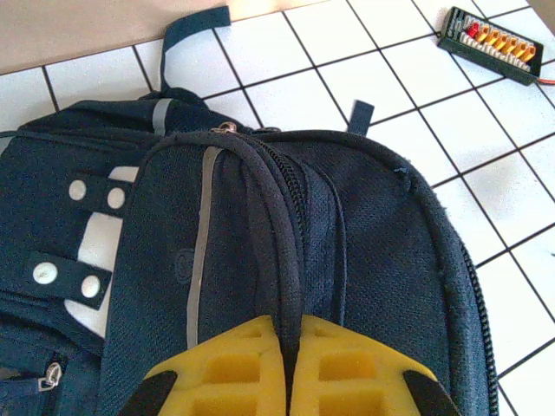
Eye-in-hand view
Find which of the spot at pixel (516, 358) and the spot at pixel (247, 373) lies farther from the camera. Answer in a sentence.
Of the spot at pixel (516, 358) and the spot at pixel (247, 373), the one with the larger depth is the spot at pixel (516, 358).
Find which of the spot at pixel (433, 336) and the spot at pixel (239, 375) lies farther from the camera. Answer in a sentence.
Of the spot at pixel (433, 336) and the spot at pixel (239, 375), the one with the larger depth is the spot at pixel (433, 336).
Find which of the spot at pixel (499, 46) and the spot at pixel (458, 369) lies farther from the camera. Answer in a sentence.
Of the spot at pixel (499, 46) and the spot at pixel (458, 369), the one with the larger depth is the spot at pixel (499, 46).
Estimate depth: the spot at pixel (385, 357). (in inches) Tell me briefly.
The spot at pixel (385, 357) sits 2.7 in from the camera.
